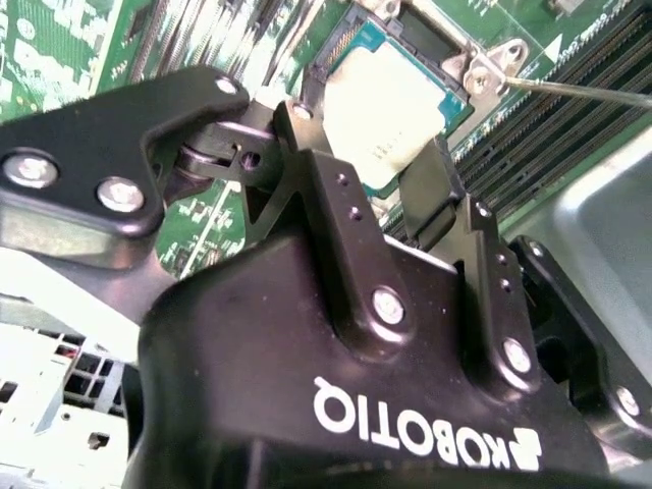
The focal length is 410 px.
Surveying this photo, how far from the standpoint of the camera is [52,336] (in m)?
0.231

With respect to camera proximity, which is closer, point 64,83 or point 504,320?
point 504,320

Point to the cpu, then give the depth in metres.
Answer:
[393, 106], 0.133 metres

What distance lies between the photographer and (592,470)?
0.067m

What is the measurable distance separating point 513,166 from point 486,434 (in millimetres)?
128

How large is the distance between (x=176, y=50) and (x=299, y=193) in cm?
8.5

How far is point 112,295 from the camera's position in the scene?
2.33 inches

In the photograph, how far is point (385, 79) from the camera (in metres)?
0.133

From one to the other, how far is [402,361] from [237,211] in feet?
0.449

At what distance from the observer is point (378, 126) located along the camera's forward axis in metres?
0.133

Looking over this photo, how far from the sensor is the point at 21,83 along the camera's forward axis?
0.147 meters

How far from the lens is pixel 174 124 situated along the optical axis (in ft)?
0.249

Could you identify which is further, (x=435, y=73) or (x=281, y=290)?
(x=435, y=73)

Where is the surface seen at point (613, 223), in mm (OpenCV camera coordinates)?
(109, -7, 152)

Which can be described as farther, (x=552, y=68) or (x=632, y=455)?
(x=552, y=68)

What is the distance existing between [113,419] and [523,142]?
0.209 meters

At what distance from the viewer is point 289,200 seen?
87 mm

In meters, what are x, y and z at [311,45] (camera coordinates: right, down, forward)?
(-0.005, -0.065, 0.132)
